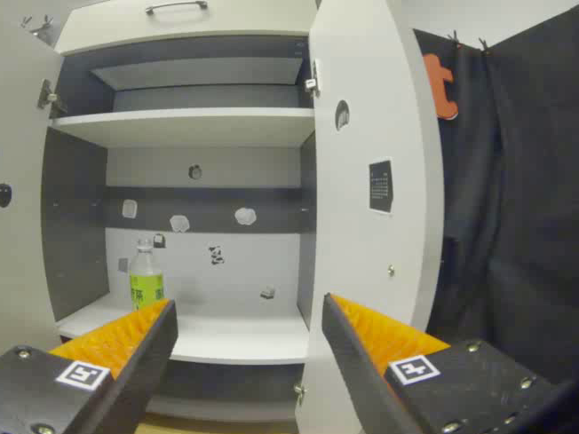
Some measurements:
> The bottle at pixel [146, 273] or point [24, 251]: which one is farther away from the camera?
The bottle at pixel [146, 273]
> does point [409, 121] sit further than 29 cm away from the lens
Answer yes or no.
No
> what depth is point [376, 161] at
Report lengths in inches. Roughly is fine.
9 in
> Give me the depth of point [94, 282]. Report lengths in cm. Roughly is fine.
56 cm
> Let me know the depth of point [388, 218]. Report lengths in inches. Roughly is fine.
8 in
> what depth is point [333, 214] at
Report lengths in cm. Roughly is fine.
34 cm
